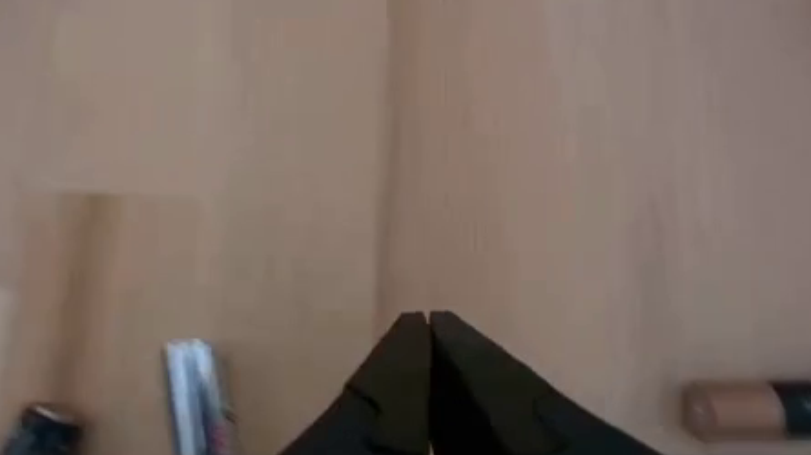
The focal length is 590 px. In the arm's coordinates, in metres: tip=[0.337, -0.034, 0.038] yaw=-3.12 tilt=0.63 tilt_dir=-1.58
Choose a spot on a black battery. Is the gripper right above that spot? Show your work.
Black battery: pixel (41, 446)
Going straight down, the gripper lands at: (413, 354)
Offset right in the image ≈ -0.085 m
Offset up in the image ≈ -0.021 m
Image right, in the arm's axes = (cos(yaw), sin(yaw)) = (cos(-3.12), sin(-3.12)) = (-1.000, -0.022)
Image up, in the arm's axes = (-sin(yaw), cos(yaw)) = (0.022, -1.000)
Move = offset right * image right + offset up * image up = -0.085 * (-1.000, -0.022) + (-0.021) * (0.022, -1.000) = (0.085, 0.023) m
New position = tip + move = (0.337, -0.034) + (0.085, 0.023) = (0.422, -0.011) m
Distance to move = sqrt(0.085^2 + 0.023^2) = 0.088 m
Lined up (within 0.02 m)? 0.088 >= 0.02, so no
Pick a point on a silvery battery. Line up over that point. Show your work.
Silvery battery: pixel (199, 408)
Going straight down, the gripper lands at: (413, 354)
Offset right in the image ≈ -0.049 m
Offset up in the image ≈ -0.013 m
Image right, in the arm's axes = (cos(yaw), sin(yaw)) = (cos(-3.12), sin(-3.12)) = (-1.000, -0.022)
Image up, in the arm's axes = (-sin(yaw), cos(yaw)) = (0.022, -1.000)
Move = offset right * image right + offset up * image up = -0.049 * (-1.000, -0.022) + (-0.013) * (0.022, -1.000) = (0.049, 0.014) m
New position = tip + move = (0.337, -0.034) + (0.049, 0.014) = (0.386, -0.020) m
Distance to move = sqrt(0.049^2 + 0.014^2) = 0.051 m
Already lined up (within 0.02 m)? 0.051 >= 0.02, so no
